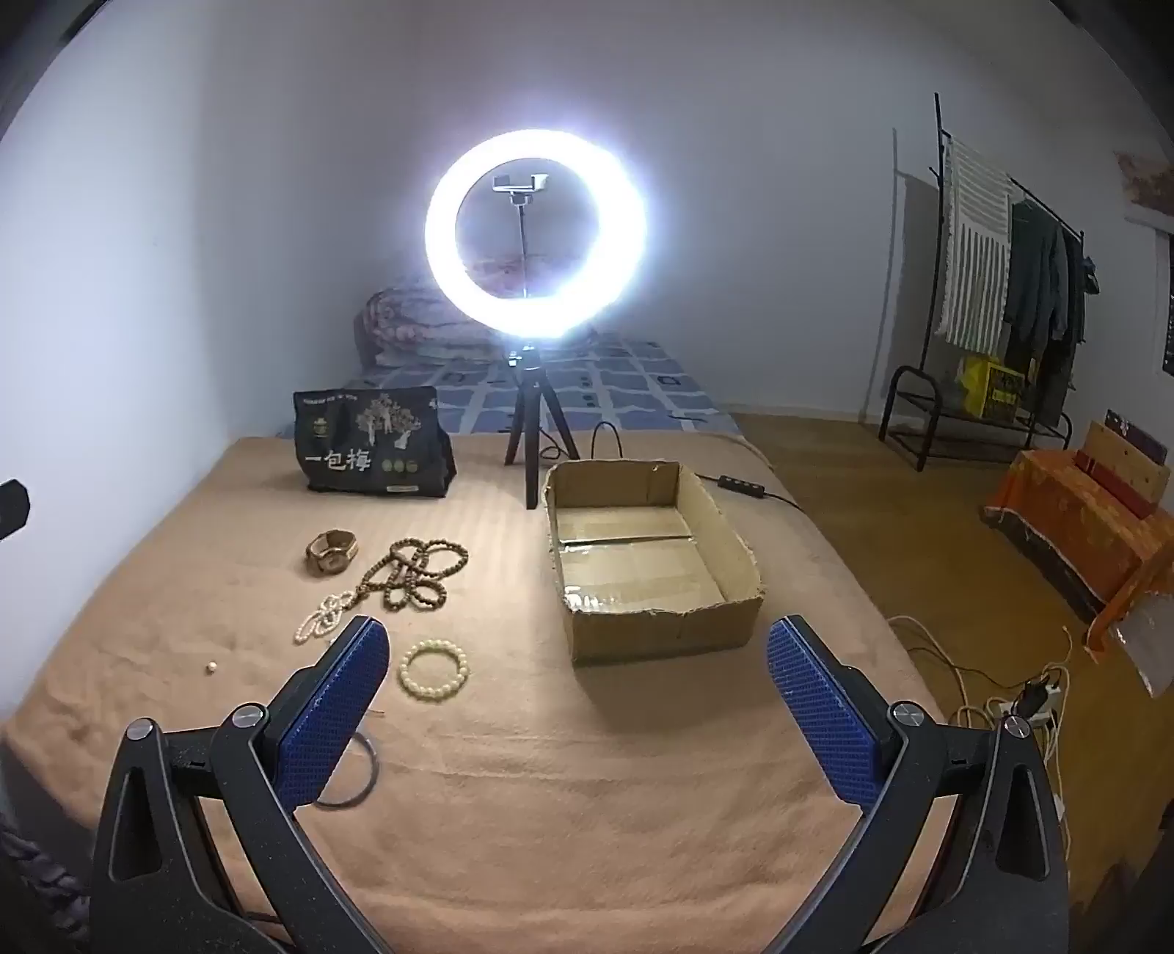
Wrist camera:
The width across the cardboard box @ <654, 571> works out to 18.9 cm.
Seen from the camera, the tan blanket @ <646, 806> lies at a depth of 24.2 cm.
